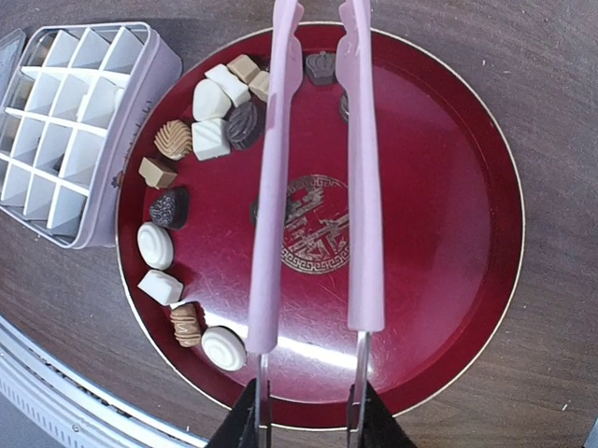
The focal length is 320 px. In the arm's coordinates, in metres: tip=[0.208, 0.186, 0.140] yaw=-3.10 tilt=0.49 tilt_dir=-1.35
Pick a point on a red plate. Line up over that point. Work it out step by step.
Red plate: at (451, 193)
Going straight down, the gripper lands at: (325, 309)
Gap right in the image ~ 0.096 m
Gap up in the image ~ 0.081 m
Image right, in the arm's axes = (cos(yaw), sin(yaw)) = (cos(-3.10), sin(-3.10)) = (-0.999, -0.042)
Image up, in the arm's axes = (-sin(yaw), cos(yaw)) = (0.042, -0.999)
Move = gap right * image right + gap up * image up = 0.096 * (-0.999, -0.042) + 0.081 * (0.042, -0.999) = (-0.093, -0.085) m
Goal = tip + move = (0.208, 0.186) + (-0.093, -0.085) = (0.115, 0.101) m
Length of the move = sqrt((-0.093)**2 + (-0.085)**2) = 0.126 m
Already lined up (within 0.02 m)? 0.126 >= 0.02, so no
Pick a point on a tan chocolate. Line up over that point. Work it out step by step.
Tan chocolate: at (173, 140)
Going straight down, the gripper lands at: (325, 309)
Gap right in the image ~ -0.109 m
Gap up in the image ~ 0.125 m
Image right, in the arm's axes = (cos(yaw), sin(yaw)) = (cos(-3.10), sin(-3.10)) = (-0.999, -0.042)
Image up, in the arm's axes = (-sin(yaw), cos(yaw)) = (0.042, -0.999)
Move = gap right * image right + gap up * image up = -0.109 * (-0.999, -0.042) + 0.125 * (0.042, -0.999) = (0.114, -0.120) m
Goal = tip + move = (0.208, 0.186) + (0.114, -0.120) = (0.322, 0.066) m
Length of the move = sqrt(0.114**2 + (-0.120)**2) = 0.166 m
Already lined up (within 0.02 m)? 0.166 >= 0.02, so no
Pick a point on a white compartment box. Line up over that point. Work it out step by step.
White compartment box: at (123, 61)
Going straight down, the gripper lands at: (325, 309)
Gap right in the image ~ -0.160 m
Gap up in the image ~ 0.200 m
Image right, in the arm's axes = (cos(yaw), sin(yaw)) = (cos(-3.10), sin(-3.10)) = (-0.999, -0.042)
Image up, in the arm's axes = (-sin(yaw), cos(yaw)) = (0.042, -0.999)
Move = gap right * image right + gap up * image up = -0.160 * (-0.999, -0.042) + 0.200 * (0.042, -0.999) = (0.168, -0.193) m
Goal = tip + move = (0.208, 0.186) + (0.168, -0.193) = (0.376, -0.007) m
Length of the move = sqrt(0.168**2 + (-0.193)**2) = 0.256 m
Already lined up (within 0.02 m)? 0.256 >= 0.02, so no
